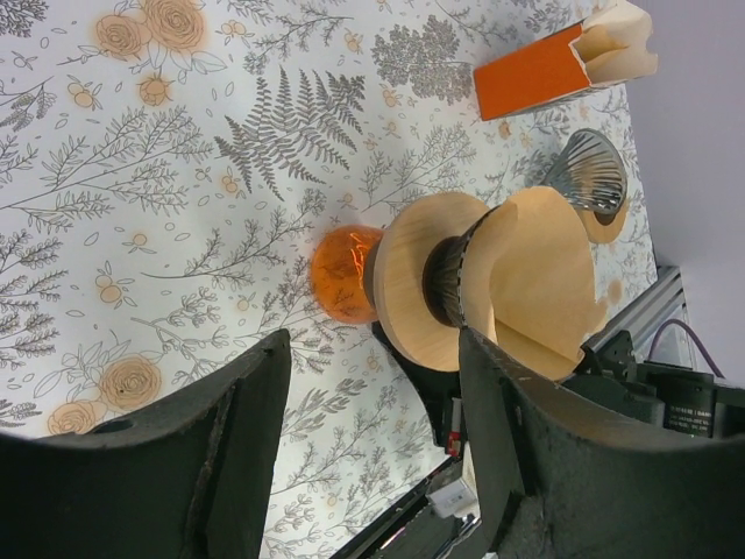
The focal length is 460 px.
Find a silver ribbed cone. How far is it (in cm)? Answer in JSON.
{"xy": [588, 174], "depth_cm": 54.2}
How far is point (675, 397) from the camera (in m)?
0.33
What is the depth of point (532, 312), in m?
0.27
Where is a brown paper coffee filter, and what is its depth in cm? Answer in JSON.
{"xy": [541, 282], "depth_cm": 26.3}
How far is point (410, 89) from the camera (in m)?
0.46
